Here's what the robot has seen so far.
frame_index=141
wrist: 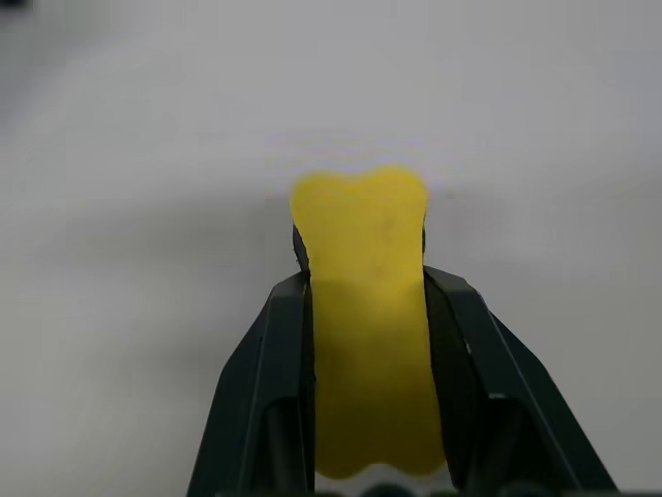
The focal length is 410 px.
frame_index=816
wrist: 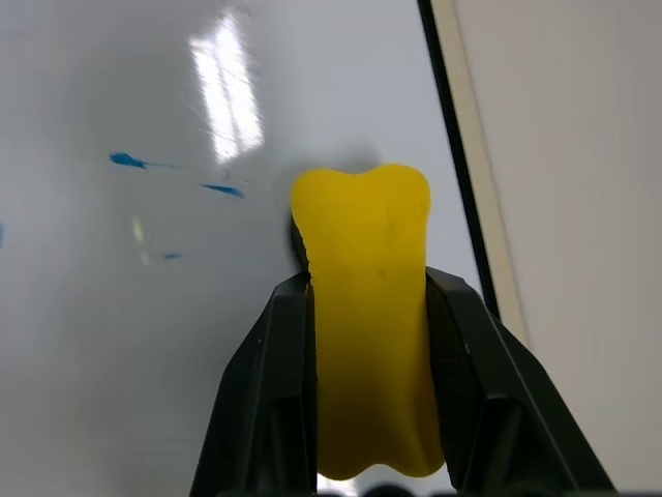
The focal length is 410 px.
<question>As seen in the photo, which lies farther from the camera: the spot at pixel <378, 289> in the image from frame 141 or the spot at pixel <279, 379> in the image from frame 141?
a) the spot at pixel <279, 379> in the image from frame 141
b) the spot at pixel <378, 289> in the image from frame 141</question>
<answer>b)</answer>
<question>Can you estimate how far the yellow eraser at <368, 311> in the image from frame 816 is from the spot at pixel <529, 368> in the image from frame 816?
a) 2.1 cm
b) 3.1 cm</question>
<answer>b)</answer>
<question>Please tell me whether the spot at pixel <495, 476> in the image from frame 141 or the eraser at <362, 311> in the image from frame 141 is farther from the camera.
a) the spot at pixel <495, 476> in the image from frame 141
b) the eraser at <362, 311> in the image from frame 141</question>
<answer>b)</answer>
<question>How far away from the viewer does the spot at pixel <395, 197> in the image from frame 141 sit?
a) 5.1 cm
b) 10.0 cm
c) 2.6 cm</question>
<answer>b)</answer>
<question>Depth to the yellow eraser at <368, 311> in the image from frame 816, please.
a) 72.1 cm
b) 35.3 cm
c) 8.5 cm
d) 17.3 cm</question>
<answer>c)</answer>
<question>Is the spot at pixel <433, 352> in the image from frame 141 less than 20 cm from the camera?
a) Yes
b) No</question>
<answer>a)</answer>
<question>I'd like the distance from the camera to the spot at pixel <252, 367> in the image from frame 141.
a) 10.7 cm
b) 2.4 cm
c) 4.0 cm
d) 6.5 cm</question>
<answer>d)</answer>
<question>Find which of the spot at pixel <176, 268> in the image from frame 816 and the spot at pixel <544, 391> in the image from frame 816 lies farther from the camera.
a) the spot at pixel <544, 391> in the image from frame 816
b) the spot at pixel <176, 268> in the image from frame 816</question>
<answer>b)</answer>
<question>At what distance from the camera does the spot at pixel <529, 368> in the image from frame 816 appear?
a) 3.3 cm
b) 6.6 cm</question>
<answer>b)</answer>
